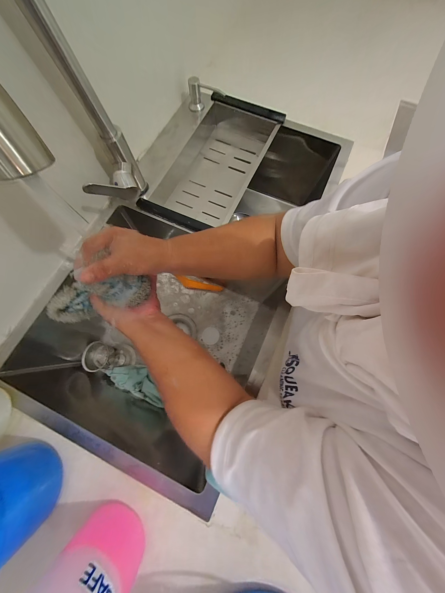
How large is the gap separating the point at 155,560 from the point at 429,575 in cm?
37.1

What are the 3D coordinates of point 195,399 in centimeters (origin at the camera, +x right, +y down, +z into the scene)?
(-3.1, 11.8, 22.6)

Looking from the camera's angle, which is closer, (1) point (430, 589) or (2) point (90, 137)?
(1) point (430, 589)

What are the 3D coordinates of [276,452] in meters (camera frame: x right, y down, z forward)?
(0.044, 0.129, 0.162)

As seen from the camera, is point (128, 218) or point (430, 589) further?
point (128, 218)

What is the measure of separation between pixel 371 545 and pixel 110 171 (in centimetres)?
56.1

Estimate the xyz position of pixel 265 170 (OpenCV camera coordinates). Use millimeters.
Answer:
(181, -538, 837)

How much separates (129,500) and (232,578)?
17.8 cm

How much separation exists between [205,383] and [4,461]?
11.68 inches

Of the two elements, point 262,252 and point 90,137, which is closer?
point 262,252

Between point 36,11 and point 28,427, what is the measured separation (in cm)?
54.8

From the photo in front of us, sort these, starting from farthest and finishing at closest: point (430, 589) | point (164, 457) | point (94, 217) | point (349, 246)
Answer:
point (94, 217) → point (164, 457) → point (349, 246) → point (430, 589)

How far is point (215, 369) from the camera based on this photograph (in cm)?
26.2

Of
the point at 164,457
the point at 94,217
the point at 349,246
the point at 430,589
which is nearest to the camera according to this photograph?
the point at 430,589

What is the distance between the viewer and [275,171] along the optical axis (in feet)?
2.68

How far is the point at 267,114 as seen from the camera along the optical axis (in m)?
0.50

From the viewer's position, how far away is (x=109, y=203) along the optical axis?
42.7cm

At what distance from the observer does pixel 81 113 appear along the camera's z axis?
30.2 centimetres

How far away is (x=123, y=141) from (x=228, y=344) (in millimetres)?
498

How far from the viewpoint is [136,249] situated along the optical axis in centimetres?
24.3

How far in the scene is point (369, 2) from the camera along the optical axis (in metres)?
0.49

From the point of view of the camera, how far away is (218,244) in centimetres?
27.7

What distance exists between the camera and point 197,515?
292mm
